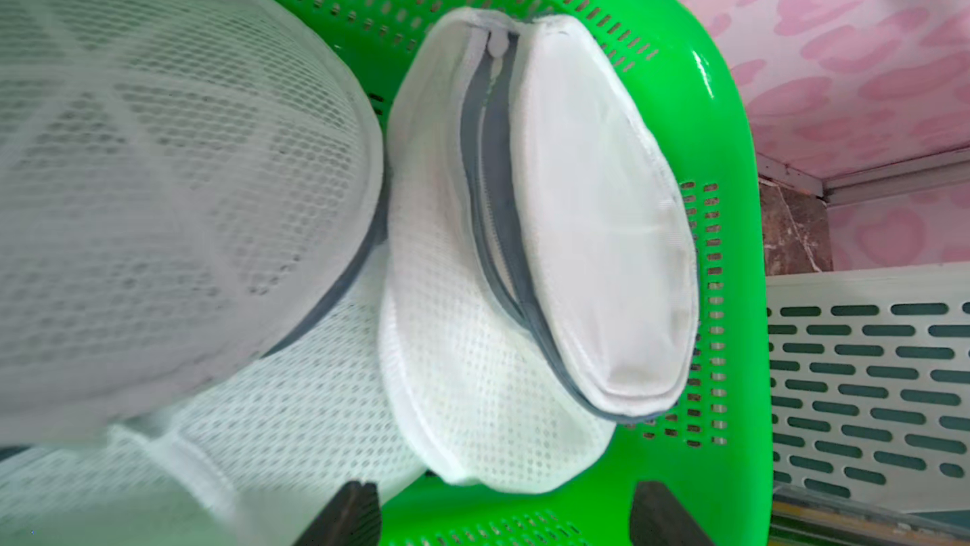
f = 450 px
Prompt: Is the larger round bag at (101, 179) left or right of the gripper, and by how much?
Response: 9.8 cm left

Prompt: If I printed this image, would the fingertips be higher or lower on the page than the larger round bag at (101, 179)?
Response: lower

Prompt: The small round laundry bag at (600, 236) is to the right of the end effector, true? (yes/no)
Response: yes

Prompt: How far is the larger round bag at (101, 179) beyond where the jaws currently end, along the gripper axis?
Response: approx. 4.4 cm

